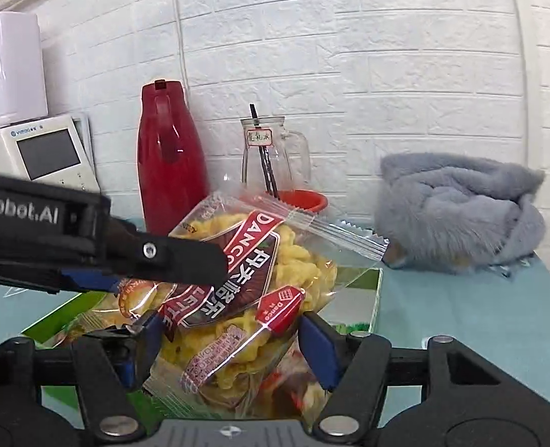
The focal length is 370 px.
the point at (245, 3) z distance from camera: 636 millimeters
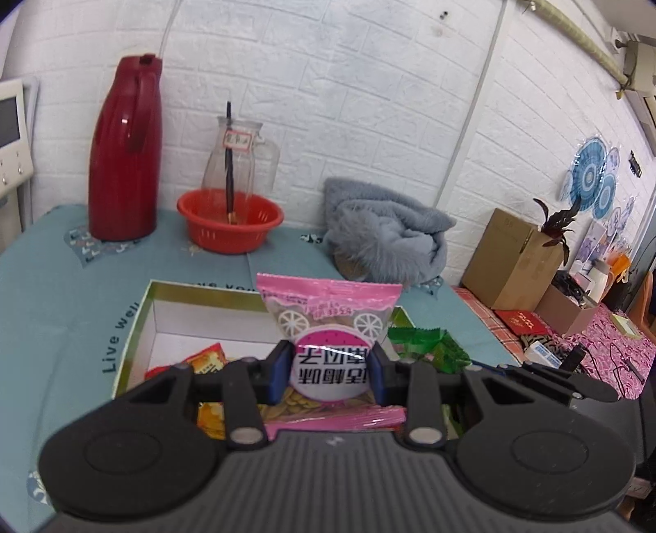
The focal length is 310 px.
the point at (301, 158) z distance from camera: 569 millimeters
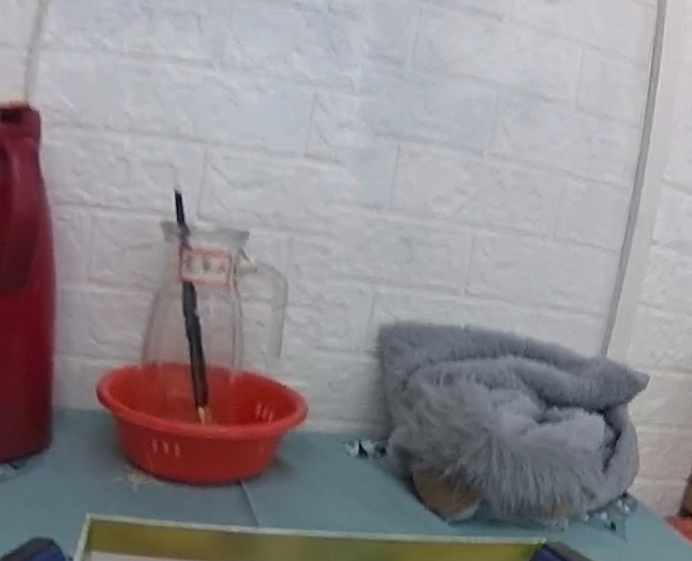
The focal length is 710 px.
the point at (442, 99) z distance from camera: 713 millimeters
